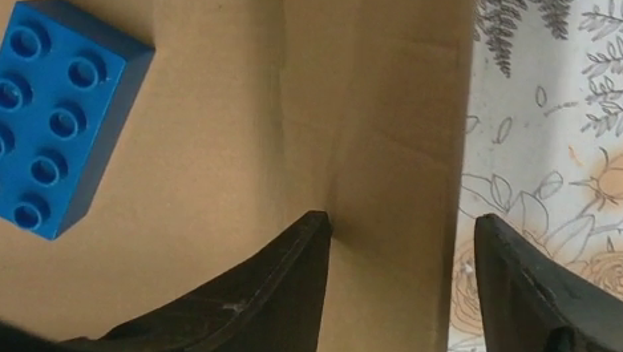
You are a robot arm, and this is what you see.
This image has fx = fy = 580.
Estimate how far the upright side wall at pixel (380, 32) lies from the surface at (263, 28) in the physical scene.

0.058 meters

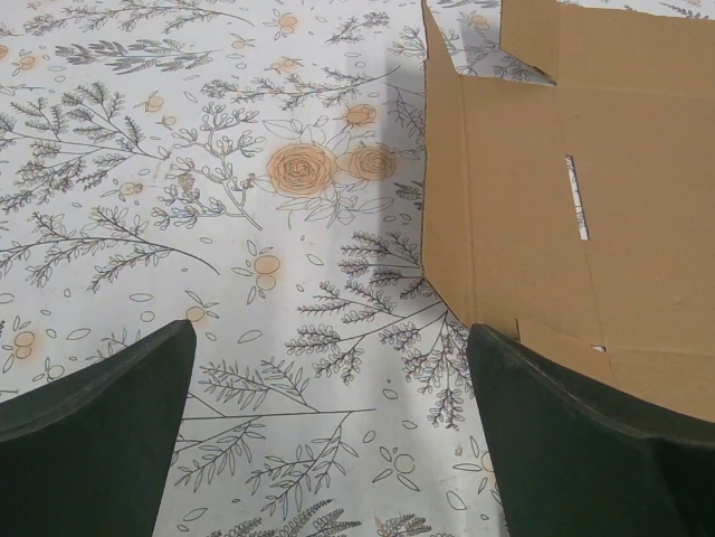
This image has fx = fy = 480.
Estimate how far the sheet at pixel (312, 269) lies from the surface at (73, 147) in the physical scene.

0.164 meters

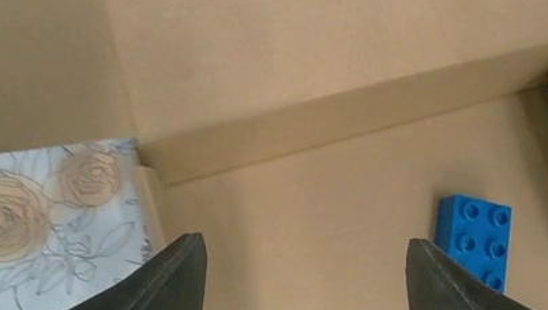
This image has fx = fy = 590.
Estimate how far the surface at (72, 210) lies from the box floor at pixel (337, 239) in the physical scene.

0.124 meters

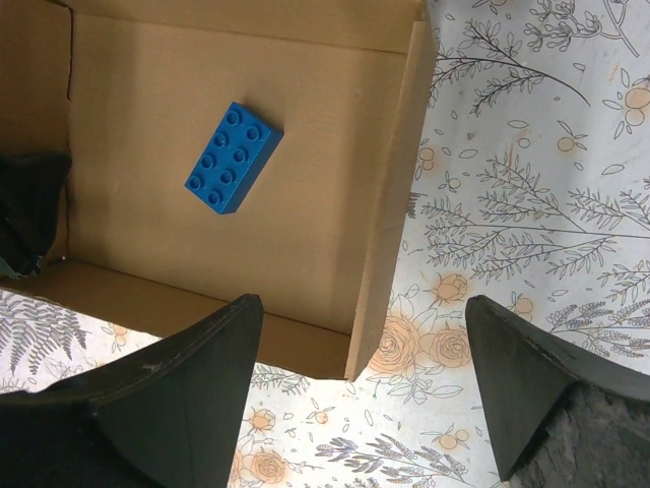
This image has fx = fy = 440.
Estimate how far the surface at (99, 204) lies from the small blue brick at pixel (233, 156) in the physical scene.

0.131 meters

